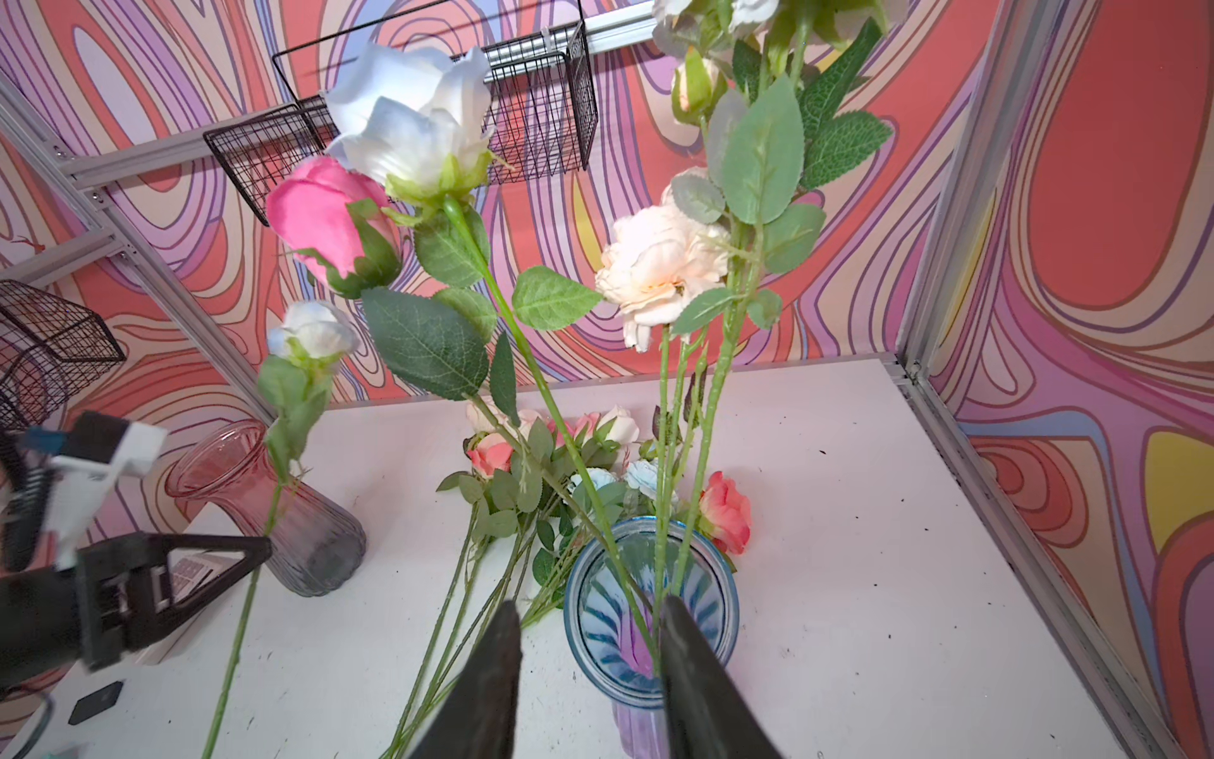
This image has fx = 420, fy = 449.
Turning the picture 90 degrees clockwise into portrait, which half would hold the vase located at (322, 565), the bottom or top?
Top.
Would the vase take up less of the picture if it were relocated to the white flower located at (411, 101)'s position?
No.
